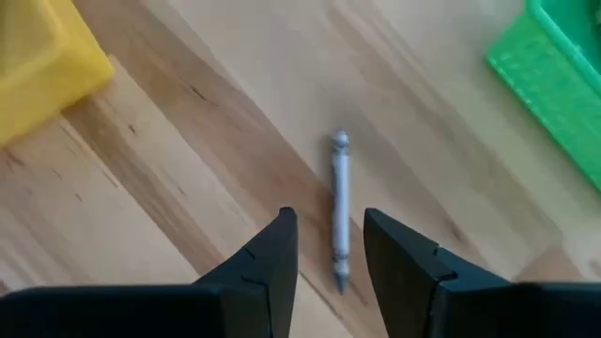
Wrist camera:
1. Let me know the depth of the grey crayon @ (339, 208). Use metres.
0.168 m from the camera.
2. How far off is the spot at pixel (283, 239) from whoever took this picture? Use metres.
Maybe 0.078 m.
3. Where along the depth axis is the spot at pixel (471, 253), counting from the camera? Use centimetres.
It's 17.5 cm away.
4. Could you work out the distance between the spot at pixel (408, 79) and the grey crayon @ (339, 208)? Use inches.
My estimate is 3.3 in.
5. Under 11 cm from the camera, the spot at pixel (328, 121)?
no
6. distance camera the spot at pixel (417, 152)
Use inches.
About 6.8 in from the camera.
